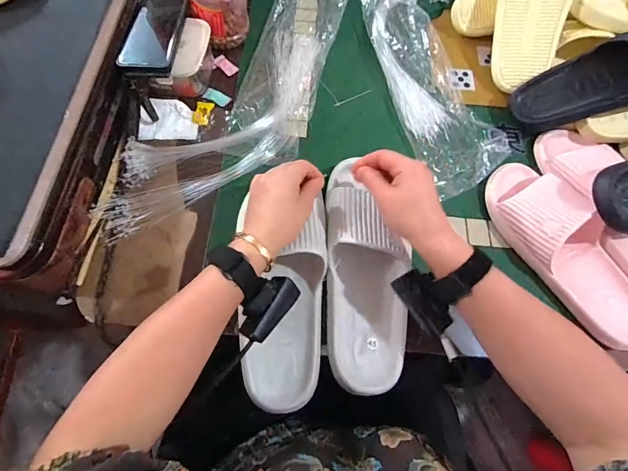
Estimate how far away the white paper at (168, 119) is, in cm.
57.9
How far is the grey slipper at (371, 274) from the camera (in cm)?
46.1
